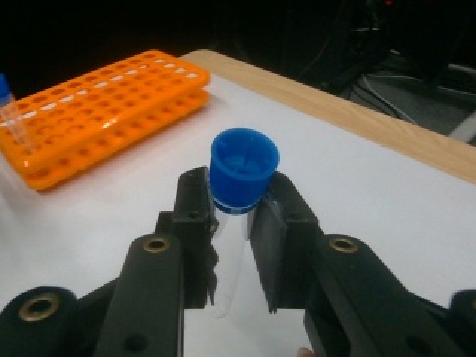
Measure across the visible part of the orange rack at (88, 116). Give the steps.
True size ≈ 23.7 cm
Edge pixels: (4, 155), (208, 75)
Apparent size = √((208 - 4)² + (155 - 75)²) = 219 px
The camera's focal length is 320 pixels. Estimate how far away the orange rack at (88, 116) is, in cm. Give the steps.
Depth = focal length × true size / apparent size = 320 × 23.7 / 219 = 34.6 cm
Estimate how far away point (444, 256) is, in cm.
24.7
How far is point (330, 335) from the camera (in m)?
0.064
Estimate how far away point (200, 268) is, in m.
0.076
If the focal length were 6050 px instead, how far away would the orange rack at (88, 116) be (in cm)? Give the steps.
Depth = focal length × true size / apparent size = 6050 × 23.7 / 219 = 654.7 cm
